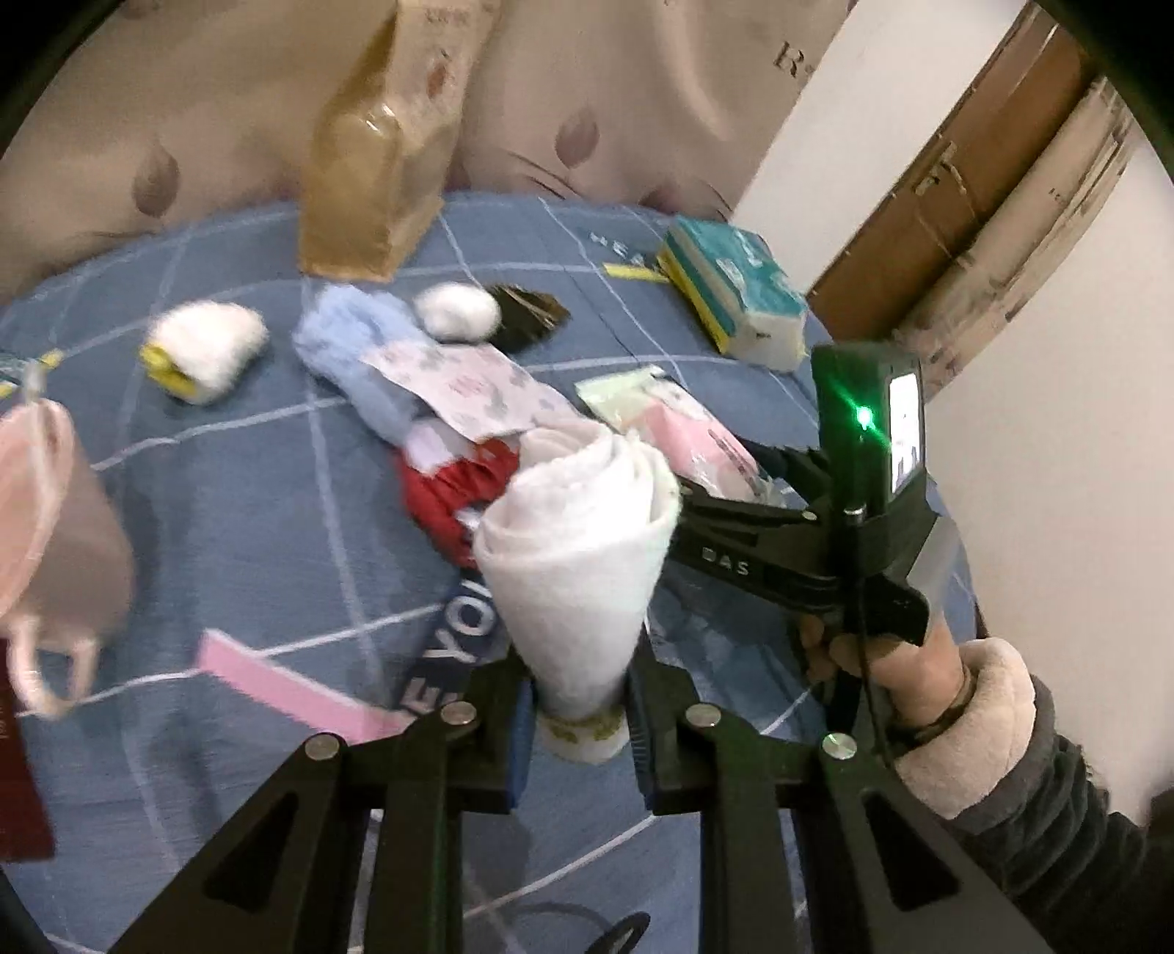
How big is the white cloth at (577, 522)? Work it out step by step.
Actual span: about 5.2 cm
Edges: (530, 669), (608, 428)
Span in pixels = sqrt((608 - 530)^2 + (669 - 428)^2) = 253 px
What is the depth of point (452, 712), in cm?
7.7
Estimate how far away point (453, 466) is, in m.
0.167
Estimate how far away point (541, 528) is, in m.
0.078
